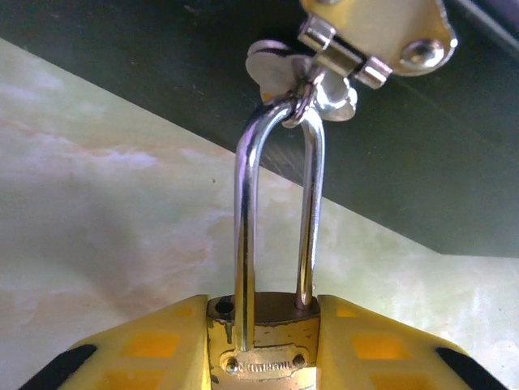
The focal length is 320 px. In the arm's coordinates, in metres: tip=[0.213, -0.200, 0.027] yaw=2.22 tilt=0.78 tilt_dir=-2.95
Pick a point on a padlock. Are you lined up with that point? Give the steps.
Padlock: at (259, 361)
Spot straight below the gripper: (263, 294)
Offset right in the picture ≈ -0.008 m
Offset up in the picture ≈ -0.013 m
Picture right, in the arm's axes = (cos(yaw), sin(yaw)) = (cos(2.22), sin(2.22)) = (-0.605, 0.797)
Picture up, in the arm's axes = (-sin(yaw), cos(yaw)) = (-0.797, -0.605)
Move = offset right * picture right + offset up * picture up = -0.008 * (-0.605, 0.797) + (-0.013) * (-0.797, -0.605) = (0.015, 0.001) m
Target = tip + move = (0.213, -0.200) + (0.015, 0.001) = (0.228, -0.199) m
Length of the move = sqrt(0.015^2 + 0.001^2) = 0.015 m
Lined up (within 0.02 m)? 0.015 < 0.02, so yes
